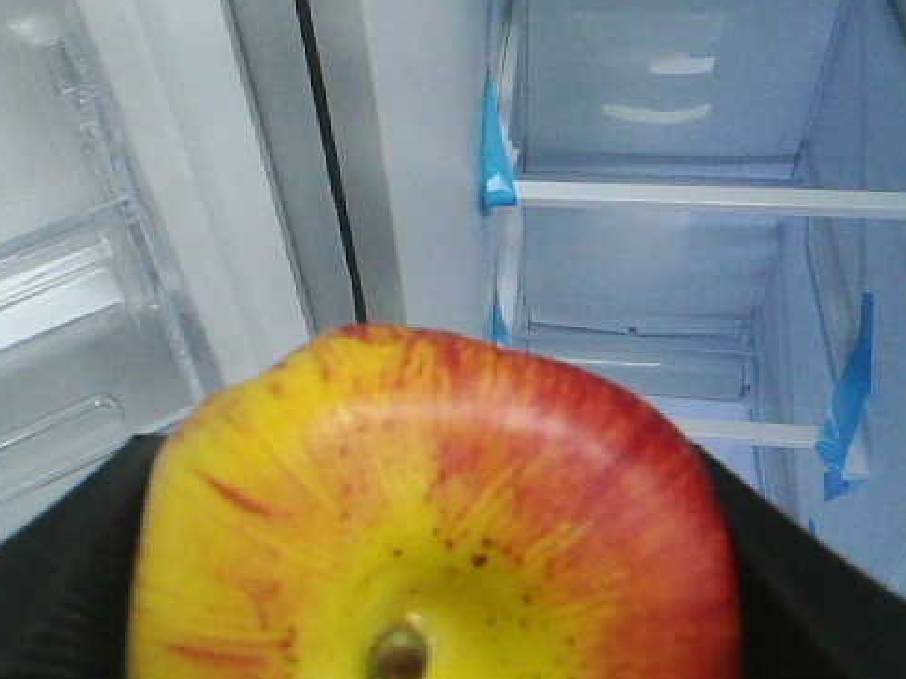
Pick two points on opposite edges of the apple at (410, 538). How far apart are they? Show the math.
Real size: about 5.5 cm
Endpoints: (142, 538), (726, 538)
Size in pixels = 726 - 142 = 584 px
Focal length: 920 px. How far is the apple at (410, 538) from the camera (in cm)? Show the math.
Depth = focal length * real size / size in pixels = 920 * 5.5 / 584 = 8.7 cm
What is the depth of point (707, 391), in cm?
113.9
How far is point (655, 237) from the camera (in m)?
1.06
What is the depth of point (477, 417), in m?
0.09
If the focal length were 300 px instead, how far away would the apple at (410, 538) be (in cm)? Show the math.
Depth = focal length * real size / size in pixels = 300 * 5.5 / 584 = 2.8 cm
